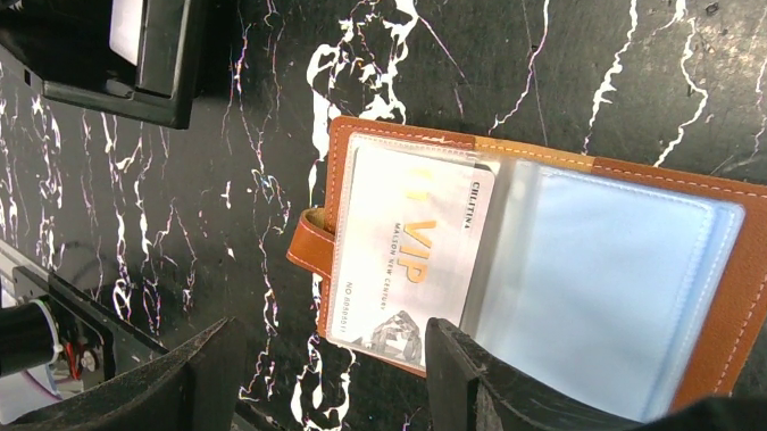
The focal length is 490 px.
**Question:** Before I go further, how long is the white VIP card @ 415,213 in millimeters? A rough figure will do. Say it as you would aloud.
**Answer:** Eighty-seven millimetres.

**Question:** What's the z-distance of the white VIP card @ 415,213 from the camera in millimeters? A rough figure will do. Say it as you would aloud.
**Answer:** One hundred ninety millimetres.

**Question:** How wide does the white VIP card @ 415,213 measure in millimeters? A rough figure will do. Say it as you would aloud.
**Answer:** Fifty-seven millimetres.

**Question:** Give me the depth of the card holder @ 649,248. (Unit: millimeters) A rough figure will do. Say it as you would aloud.
**Answer:** One hundred forty-seven millimetres.

